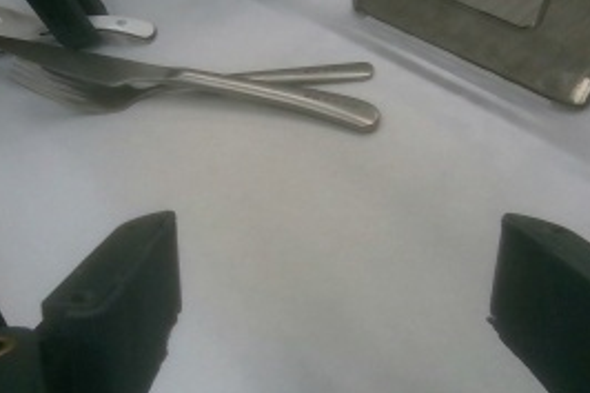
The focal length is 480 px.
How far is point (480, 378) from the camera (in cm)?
16.6
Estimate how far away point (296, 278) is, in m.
0.19
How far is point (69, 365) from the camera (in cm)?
6.5
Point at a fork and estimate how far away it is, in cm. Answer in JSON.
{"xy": [98, 98], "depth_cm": 26.8}
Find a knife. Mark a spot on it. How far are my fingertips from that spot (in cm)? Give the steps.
Where the fingertips would meet: at (330, 237), depth ≈ 11.2 cm
Knife: at (353, 114), depth ≈ 24.3 cm
Forward = object depth - fingertip depth = 24.3 - 11.2 = 13.1 cm
Right of the fingertips ≈ 2.2 cm
Down from the fingertips ≈ -5.4 cm
Total distance = sqrt(forward^2 + right^2 + down^2) = sqrt(13.1^2 + 2.2^2 + (-5.4)^2) = 14.3 cm
